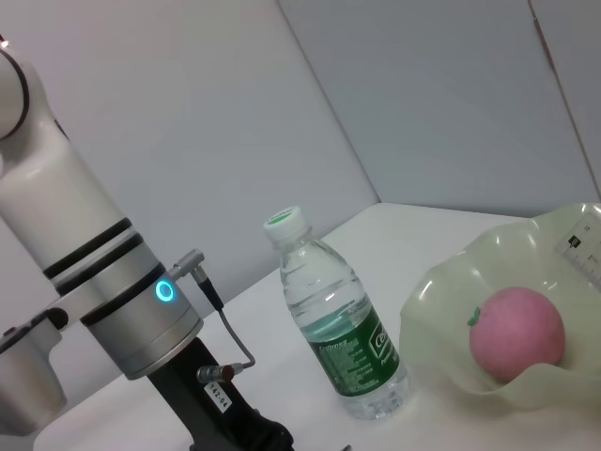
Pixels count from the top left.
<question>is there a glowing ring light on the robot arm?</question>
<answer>Yes, a blue ring is lit on the arm.</answer>
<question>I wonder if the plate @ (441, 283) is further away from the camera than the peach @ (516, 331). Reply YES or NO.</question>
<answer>YES.</answer>
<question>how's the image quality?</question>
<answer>a bit soft, evenly lit, tilted view</answer>
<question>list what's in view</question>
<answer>robot arm, water bottle, pink fruit, pale green bowl, white table, grey wall</answer>
